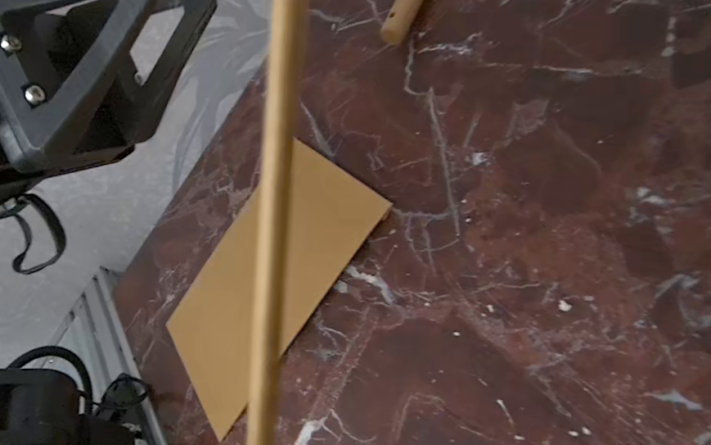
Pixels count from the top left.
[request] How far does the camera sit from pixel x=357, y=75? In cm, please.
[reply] 56.0 cm
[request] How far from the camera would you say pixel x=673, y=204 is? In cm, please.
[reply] 33.9 cm
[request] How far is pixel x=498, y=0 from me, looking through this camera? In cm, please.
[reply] 48.8 cm
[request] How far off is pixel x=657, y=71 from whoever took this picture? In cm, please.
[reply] 37.9 cm
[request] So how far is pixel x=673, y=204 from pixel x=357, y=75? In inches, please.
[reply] 12.0 in
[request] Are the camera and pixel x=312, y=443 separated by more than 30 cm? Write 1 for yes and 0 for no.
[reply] 1
